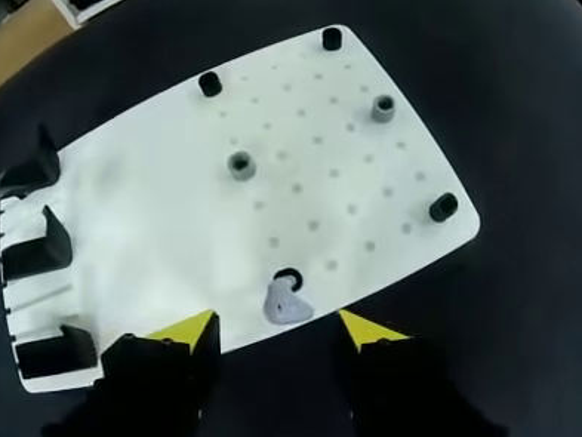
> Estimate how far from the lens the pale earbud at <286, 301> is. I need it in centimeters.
~10.7 centimeters
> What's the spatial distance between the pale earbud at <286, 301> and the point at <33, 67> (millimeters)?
~371 millimeters
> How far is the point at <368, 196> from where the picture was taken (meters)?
~0.149 meters
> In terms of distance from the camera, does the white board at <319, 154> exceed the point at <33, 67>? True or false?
False
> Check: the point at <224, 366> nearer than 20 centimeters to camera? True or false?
True
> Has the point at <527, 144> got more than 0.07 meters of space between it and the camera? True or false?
True
